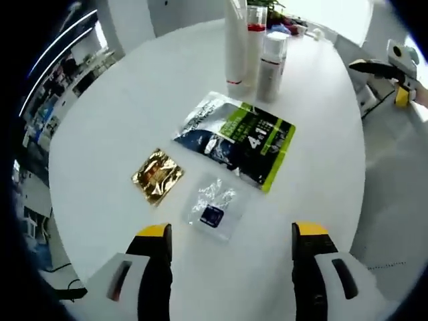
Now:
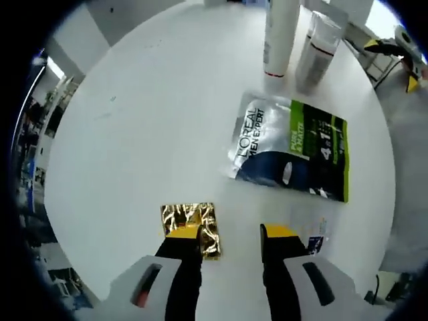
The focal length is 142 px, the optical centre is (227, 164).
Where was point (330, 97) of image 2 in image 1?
[287, 107]
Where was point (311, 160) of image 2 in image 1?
[236, 143]
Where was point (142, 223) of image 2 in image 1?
[113, 156]
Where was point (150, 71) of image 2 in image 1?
[165, 69]
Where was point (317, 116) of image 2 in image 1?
[263, 117]
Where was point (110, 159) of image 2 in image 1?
[115, 116]
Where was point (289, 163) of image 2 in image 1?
[214, 140]
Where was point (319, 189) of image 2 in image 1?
[235, 168]
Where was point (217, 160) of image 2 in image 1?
[170, 129]
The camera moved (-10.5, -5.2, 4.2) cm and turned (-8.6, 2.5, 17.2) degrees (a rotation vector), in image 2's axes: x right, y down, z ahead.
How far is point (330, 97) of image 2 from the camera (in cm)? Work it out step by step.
Same point in image 1: (287, 107)
Lens distortion: too large to triangulate
Depth ≈ 16.6 cm
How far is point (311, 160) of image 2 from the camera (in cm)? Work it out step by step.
Same point in image 1: (236, 143)
Lens distortion: too large to triangulate
Depth ≈ 14.1 cm
